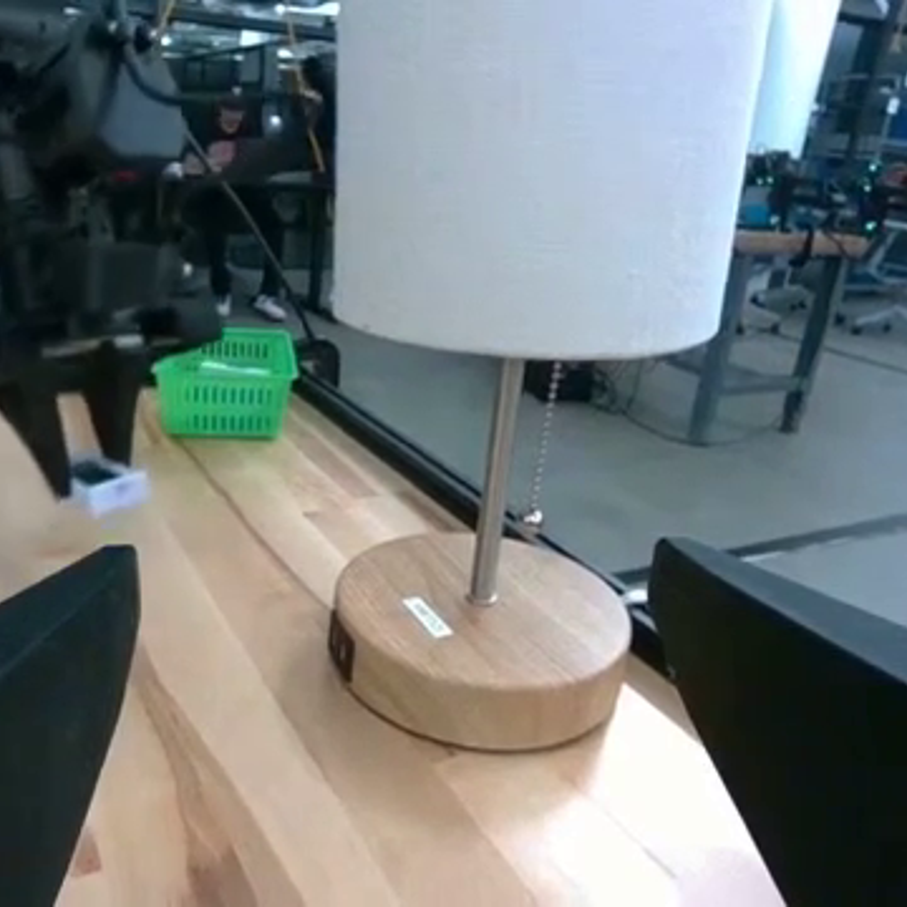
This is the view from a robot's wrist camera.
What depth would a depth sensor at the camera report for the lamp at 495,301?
270 mm

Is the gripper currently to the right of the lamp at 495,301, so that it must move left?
No

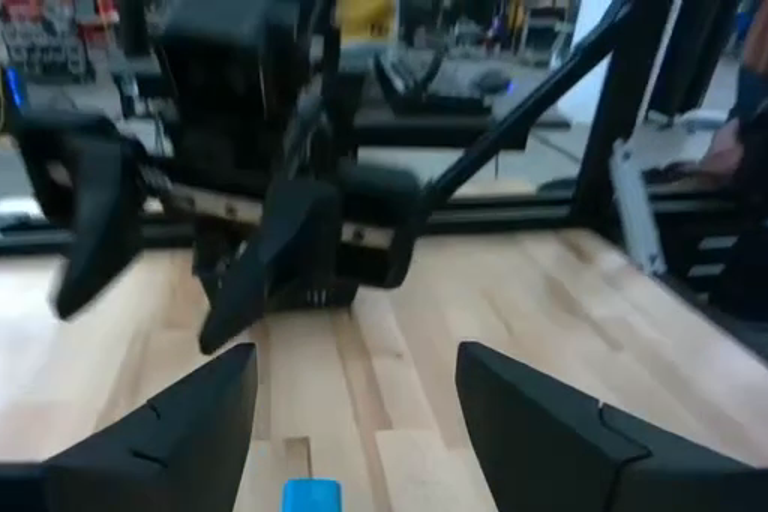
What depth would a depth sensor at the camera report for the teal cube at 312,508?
241 mm

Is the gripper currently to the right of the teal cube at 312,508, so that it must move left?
Yes

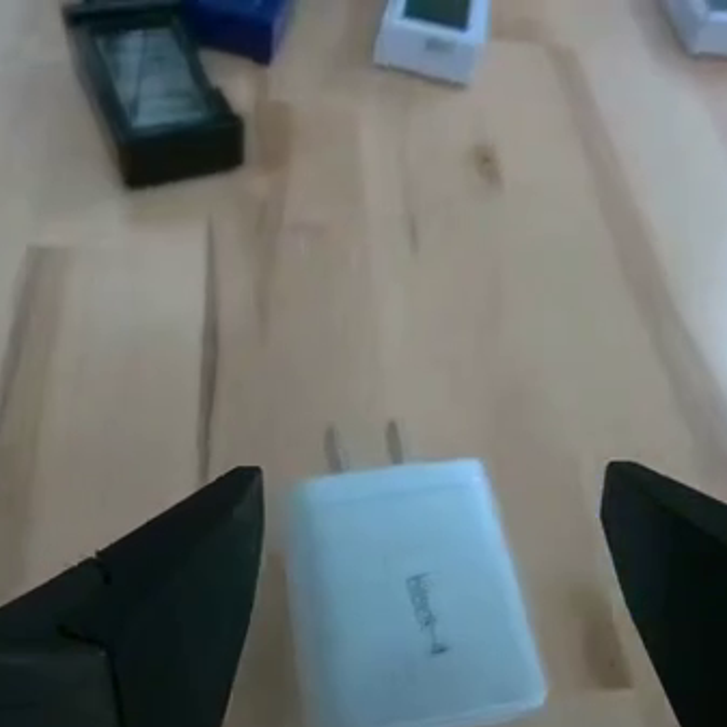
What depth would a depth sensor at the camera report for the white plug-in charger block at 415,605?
116 mm

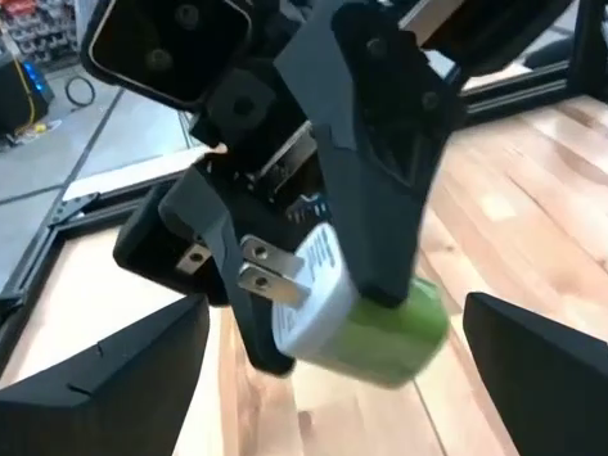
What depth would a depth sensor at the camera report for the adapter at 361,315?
88 mm

